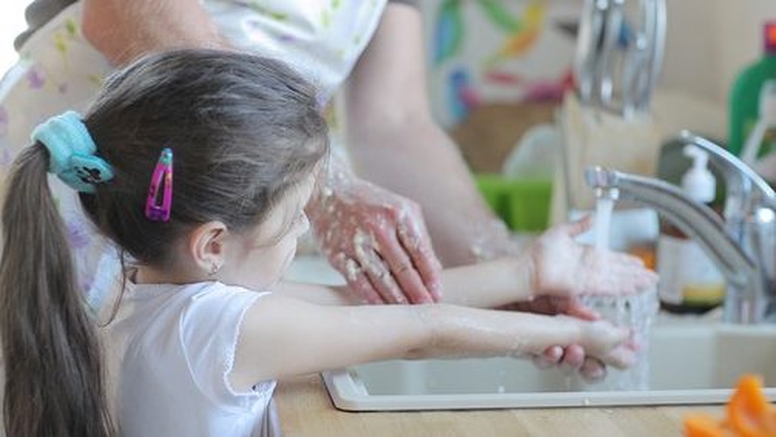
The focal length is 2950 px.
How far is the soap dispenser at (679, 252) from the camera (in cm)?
255.3
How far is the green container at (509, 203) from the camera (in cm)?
321.0
